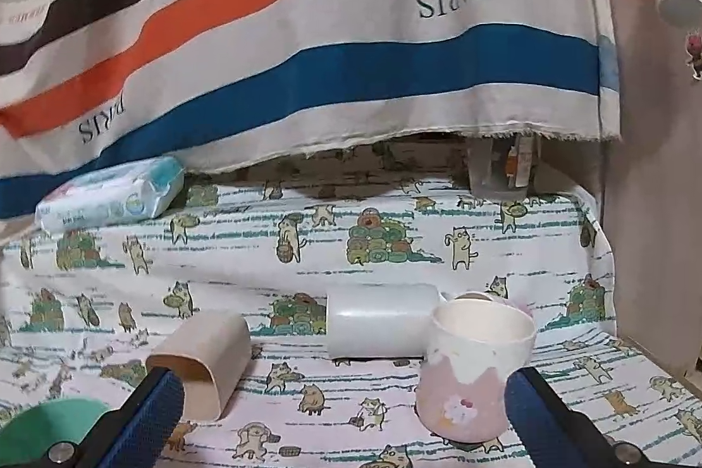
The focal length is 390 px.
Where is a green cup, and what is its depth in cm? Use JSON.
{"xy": [48, 432], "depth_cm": 17.2}
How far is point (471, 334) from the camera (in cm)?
29.7
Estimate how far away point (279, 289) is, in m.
0.440
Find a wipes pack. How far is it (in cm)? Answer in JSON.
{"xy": [111, 201], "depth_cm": 40.6}
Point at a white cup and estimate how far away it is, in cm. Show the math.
Pixel: (383, 321)
Edge pixels: (385, 284), (385, 358)
Span in the image = 358 - 284 = 74 px
True span: about 7.4 cm
Depth = focal length * true span / span in the image = 390 * 7.4 / 74 = 39.0 cm
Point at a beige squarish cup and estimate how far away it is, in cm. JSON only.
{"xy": [206, 362], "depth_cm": 28.5}
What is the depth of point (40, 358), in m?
0.384
